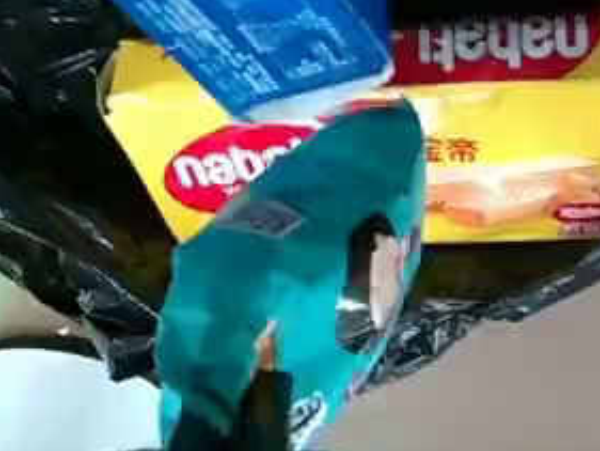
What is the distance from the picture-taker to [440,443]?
612 millimetres

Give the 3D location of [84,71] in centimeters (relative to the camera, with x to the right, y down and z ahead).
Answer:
(-8.4, -6.0, 31.9)

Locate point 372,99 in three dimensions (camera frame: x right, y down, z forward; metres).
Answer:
(0.024, -0.042, 0.275)

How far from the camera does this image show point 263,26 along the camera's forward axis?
0.734 ft

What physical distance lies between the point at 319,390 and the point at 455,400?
1.307 ft

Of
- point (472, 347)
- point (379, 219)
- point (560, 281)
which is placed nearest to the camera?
point (379, 219)

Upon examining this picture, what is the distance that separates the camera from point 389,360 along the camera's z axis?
34.6 cm

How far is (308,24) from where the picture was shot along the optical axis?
0.221 meters

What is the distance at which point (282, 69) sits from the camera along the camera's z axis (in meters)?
0.239

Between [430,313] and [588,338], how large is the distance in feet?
0.577

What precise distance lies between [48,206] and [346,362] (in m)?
0.179

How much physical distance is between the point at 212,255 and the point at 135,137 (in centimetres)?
15.2

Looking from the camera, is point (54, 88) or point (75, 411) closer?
point (54, 88)

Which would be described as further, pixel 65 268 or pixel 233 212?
pixel 65 268

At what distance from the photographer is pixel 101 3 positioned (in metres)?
0.291

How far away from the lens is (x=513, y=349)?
48.6 centimetres

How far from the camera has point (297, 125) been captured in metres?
0.288

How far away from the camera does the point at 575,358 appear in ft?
1.594

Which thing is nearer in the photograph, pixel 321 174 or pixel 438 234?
pixel 321 174

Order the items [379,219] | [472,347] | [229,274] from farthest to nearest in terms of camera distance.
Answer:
[472,347] > [379,219] > [229,274]

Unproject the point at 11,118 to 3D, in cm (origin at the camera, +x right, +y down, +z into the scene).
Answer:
(-11.8, -4.4, 33.5)

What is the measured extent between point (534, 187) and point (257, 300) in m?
0.180
